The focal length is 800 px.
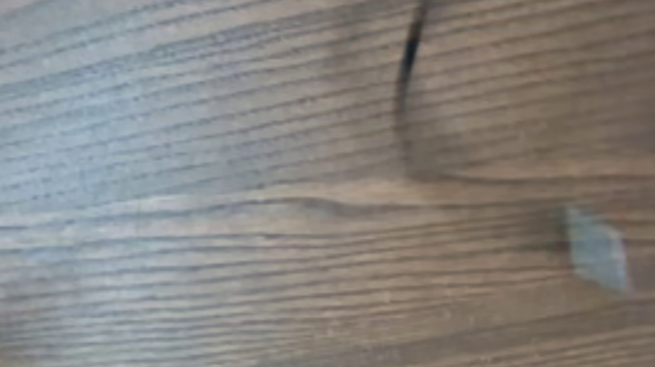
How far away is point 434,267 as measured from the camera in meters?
0.374

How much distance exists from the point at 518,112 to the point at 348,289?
0.120 m

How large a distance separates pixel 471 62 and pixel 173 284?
0.173 metres

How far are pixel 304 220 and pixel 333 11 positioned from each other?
0.301 ft

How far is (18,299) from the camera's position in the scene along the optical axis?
286mm

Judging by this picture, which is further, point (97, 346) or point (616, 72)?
point (616, 72)

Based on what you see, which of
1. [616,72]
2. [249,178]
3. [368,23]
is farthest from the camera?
[616,72]

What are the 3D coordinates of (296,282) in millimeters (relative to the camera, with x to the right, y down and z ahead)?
(-14, 42, 342)

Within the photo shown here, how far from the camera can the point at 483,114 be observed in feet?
1.283

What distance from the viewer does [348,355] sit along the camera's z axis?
0.351m

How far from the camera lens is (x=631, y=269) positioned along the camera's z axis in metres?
0.427

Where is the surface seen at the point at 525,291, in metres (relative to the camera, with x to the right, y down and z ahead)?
(0.089, 0.051, 0.397)

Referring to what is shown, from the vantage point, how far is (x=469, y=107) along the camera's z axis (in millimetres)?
388

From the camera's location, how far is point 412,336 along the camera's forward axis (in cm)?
36.7

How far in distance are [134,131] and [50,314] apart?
0.258 ft

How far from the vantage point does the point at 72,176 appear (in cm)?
29.8

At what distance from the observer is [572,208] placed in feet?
1.353

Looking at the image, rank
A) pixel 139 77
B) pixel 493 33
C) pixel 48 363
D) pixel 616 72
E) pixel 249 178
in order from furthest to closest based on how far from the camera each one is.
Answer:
1. pixel 616 72
2. pixel 493 33
3. pixel 249 178
4. pixel 139 77
5. pixel 48 363

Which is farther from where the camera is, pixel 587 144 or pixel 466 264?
pixel 587 144

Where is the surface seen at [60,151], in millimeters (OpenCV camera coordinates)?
(-103, -13, 296)

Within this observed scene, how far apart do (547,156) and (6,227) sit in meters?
0.254

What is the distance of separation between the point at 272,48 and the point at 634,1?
199 mm
